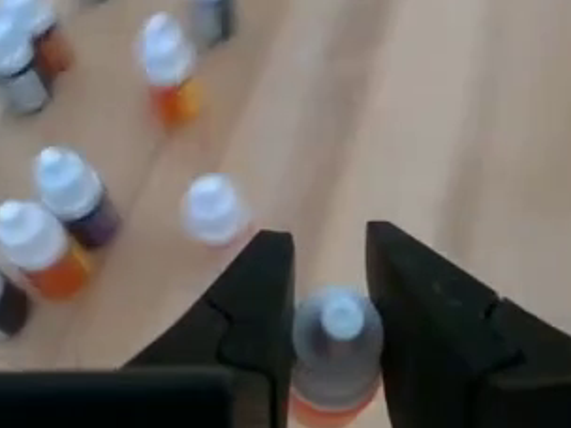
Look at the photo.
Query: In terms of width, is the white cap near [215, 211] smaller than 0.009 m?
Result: no
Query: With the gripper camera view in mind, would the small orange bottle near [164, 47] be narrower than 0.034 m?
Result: yes
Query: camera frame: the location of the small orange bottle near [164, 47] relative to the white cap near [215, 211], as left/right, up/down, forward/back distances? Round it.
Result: left by 0.02 m, up by 0.05 m and forward by 0.03 m
